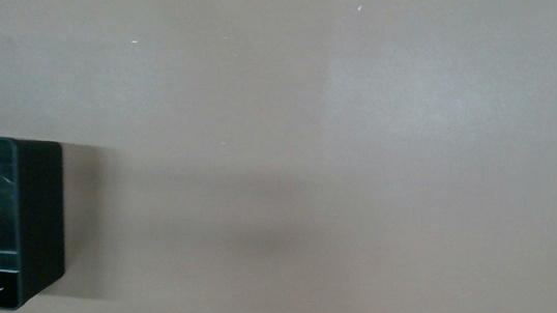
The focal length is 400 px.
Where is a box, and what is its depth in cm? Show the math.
Location: (32, 222)
Endpoints: (32, 141), (32, 296)
Size in pixels = 296 - 141 = 155 px
Physical size ~ 22.3 cm
Depth = focal length * physical size / size in pixels = 400 * 22.3 / 155 = 57.5 cm
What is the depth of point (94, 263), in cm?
65.2
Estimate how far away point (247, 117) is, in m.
0.607
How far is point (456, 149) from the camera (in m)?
0.602
